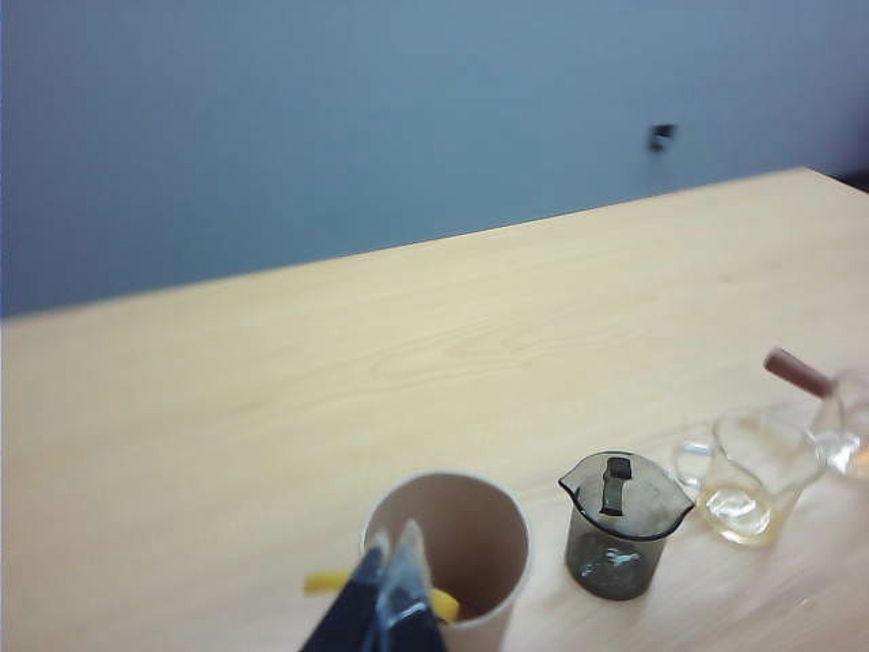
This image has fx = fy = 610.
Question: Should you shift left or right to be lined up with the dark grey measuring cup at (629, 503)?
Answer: right

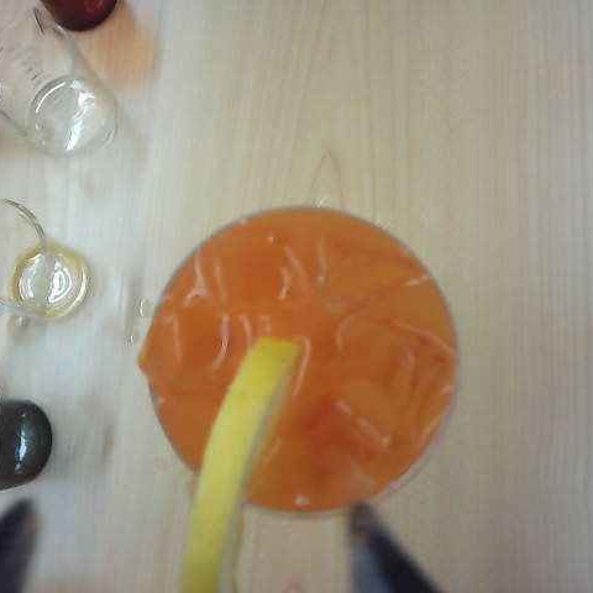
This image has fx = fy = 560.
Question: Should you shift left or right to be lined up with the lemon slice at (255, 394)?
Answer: right

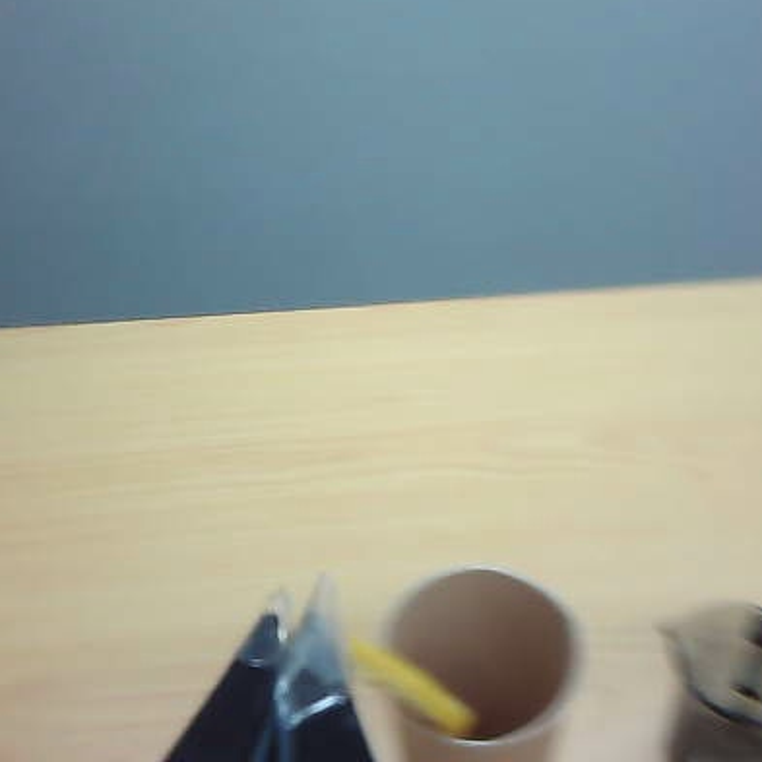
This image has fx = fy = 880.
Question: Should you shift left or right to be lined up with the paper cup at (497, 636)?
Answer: right

